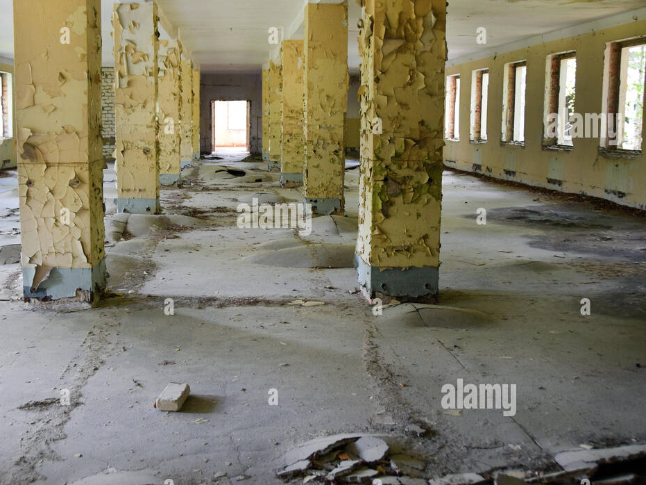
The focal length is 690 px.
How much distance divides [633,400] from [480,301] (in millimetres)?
2219

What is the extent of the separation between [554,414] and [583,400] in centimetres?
30

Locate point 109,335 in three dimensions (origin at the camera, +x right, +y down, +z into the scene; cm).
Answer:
(-158, 69, 501)

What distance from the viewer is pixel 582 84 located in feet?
45.5

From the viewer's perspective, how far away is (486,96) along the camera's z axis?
20.3 metres

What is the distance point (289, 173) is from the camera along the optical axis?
16.4 meters

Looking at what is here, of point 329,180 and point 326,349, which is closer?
point 326,349

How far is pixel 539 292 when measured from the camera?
655 centimetres

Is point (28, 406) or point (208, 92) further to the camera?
point (208, 92)

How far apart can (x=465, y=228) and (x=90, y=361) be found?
709 centimetres

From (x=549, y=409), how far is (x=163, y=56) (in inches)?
514

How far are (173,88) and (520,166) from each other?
857 centimetres

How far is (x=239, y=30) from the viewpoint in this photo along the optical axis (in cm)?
1575

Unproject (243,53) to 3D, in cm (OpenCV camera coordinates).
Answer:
(-247, -582, 2116)

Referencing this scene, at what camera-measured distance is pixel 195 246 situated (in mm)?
8772

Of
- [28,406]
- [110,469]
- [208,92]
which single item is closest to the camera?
[110,469]

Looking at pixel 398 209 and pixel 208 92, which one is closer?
pixel 398 209

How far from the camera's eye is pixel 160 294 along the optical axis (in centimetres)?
623

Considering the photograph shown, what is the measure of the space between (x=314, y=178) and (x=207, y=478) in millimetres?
8731

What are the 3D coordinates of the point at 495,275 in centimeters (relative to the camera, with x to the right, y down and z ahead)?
(177, 34, 723)

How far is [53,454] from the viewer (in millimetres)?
3161

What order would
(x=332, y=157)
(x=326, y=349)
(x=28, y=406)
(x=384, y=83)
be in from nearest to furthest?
1. (x=28, y=406)
2. (x=326, y=349)
3. (x=384, y=83)
4. (x=332, y=157)

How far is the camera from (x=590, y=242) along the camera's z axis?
9402mm
